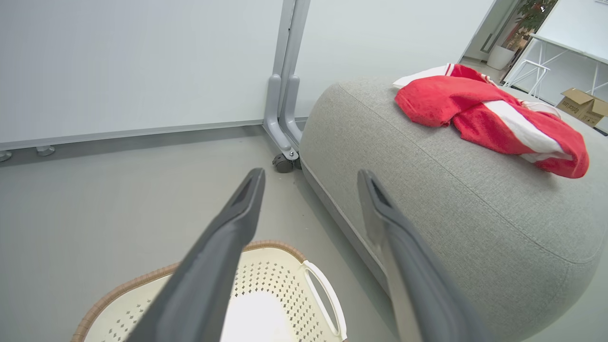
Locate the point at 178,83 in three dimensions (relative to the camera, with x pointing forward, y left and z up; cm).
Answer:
(58.8, 32.2, 20.3)

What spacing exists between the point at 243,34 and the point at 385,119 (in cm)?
42.8

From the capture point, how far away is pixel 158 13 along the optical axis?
18.72 inches

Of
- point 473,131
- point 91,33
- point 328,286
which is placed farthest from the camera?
point 91,33

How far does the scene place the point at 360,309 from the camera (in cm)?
47.4

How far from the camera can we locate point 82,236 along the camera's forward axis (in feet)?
1.464

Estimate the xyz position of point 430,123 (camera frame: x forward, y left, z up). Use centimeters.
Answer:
(38.0, -20.7, 6.5)

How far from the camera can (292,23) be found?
641 millimetres

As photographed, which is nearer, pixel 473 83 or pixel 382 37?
pixel 473 83

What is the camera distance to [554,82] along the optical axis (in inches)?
100.12

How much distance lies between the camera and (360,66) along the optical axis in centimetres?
85.8

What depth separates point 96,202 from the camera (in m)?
0.507

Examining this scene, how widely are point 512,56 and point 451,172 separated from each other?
4.498 meters

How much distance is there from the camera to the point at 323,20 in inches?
26.52

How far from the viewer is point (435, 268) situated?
2.47 inches

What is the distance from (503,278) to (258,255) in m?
0.339

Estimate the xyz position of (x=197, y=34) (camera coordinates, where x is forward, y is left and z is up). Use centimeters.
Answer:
(54.0, 25.2, 30.2)

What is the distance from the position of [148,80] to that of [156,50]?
7.5 centimetres

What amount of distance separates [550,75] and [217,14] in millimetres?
3742

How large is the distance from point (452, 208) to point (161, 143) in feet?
2.465

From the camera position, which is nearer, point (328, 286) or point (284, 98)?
point (328, 286)

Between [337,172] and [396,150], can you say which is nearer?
[396,150]

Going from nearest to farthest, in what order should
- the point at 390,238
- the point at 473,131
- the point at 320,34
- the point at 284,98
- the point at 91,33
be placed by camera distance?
the point at 390,238, the point at 473,131, the point at 91,33, the point at 320,34, the point at 284,98
